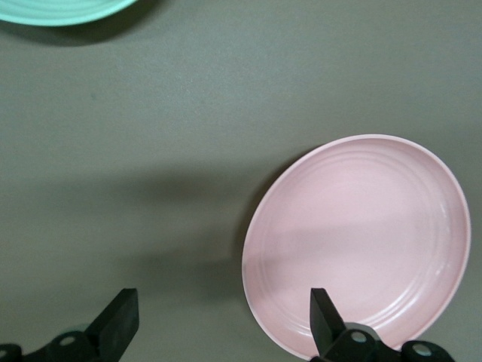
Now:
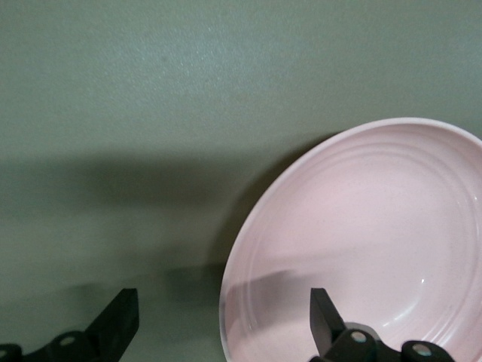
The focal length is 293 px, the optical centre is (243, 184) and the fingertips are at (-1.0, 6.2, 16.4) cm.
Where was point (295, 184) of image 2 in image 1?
[292, 182]
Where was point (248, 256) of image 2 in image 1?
[261, 233]
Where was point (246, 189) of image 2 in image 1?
[258, 187]
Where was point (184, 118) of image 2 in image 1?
[215, 139]
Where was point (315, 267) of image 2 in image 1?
[311, 243]
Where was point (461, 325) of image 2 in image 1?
[426, 287]
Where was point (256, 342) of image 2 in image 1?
[271, 298]
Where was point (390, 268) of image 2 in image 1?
[369, 244]
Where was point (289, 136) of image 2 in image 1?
[287, 149]
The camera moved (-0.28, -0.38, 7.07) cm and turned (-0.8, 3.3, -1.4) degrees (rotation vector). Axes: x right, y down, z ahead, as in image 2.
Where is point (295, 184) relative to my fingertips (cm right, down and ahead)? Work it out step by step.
In image 1: (292, 182)
Lens distortion: small
Corrected for the turn = (292, 182) rotated by (0.8, -3.3, 1.4) degrees = (275, 179)
Shift in x = 275 - 295 = -20 px
Pixels from centre = 275 - 243 = 32 px
Depth = (focal length · move right - pixels from centre · move ahead) / shift = (293 · (-0.28) - 32 · 7.07) / (-20) = (-82.04 - 226.24) / (-20) = -308.28 / (-20) = 15.4 cm
Right of the camera = (x - centre x) · depth / focal length = (295 - 243) · 15.4 / 293 = 2.7 cm
Down from the camera = (y - centre y) · depth / focal length = (184 - 184) · 15.4 / 293 = 0.0 cm
Offset = (right, down, depth) - fingertips = (2.7, 0.0, 15.4) - (-1.0, 6.2, 16.4) = (3.7, -6.2, -1.0) cm
Would the fingertips close on that exact spot? no
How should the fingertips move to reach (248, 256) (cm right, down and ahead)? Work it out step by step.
In image 1: (261, 233)
Lens distortion: small
Corrected for the turn = (261, 233) rotated by (0.8, -3.3, 1.4) degrees = (243, 229)
Shift in y = 229 - 256 = -27 px
Pixels from centre = 229 - 184 = 45 px
Depth = (focal length · move down - pixels from centre · move ahead) / shift = (293 · (-0.38) - 45 · 7.07) / (-27) = (-111.34 - 318.15) / (-27) = -429.49 / (-27) = 15.9 cm
Right of the camera = (x - centre x) · depth / focal length = (248 - 243) · 15.9 / 293 = 0.3 cm
Down from the camera = (y - centre y) · depth / focal length = (256 - 184) · 15.9 / 293 = 3.9 cm
Offset = (right, down, depth) - fingertips = (0.3, 3.9, 15.9) - (-1.0, 6.2, 16.4) = (1.3, -2.3, -0.5) cm
Would the fingertips close on that exact spot? no
